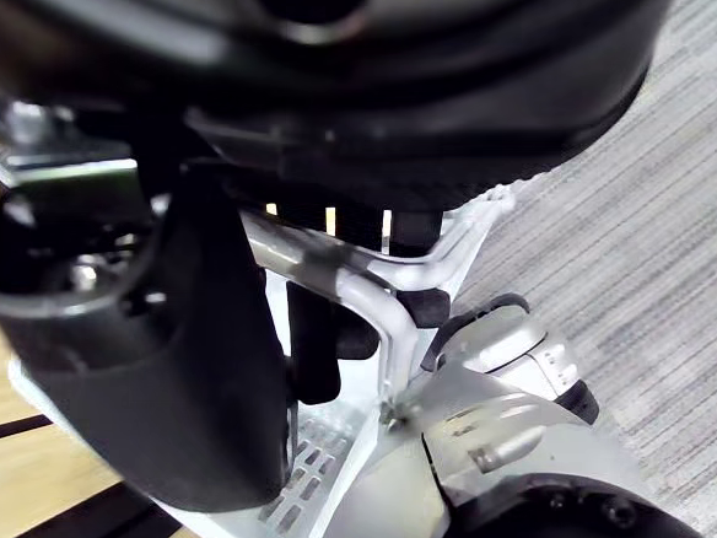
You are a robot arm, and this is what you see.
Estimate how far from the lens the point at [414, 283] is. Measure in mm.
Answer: Around 89 mm
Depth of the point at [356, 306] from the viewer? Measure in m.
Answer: Around 0.086 m
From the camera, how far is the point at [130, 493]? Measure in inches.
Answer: Around 18.8 in
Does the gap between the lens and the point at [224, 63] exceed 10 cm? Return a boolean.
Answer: False
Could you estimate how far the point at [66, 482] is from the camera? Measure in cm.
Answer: Around 41.7 cm
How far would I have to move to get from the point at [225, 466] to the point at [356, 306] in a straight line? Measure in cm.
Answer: Around 4.0 cm
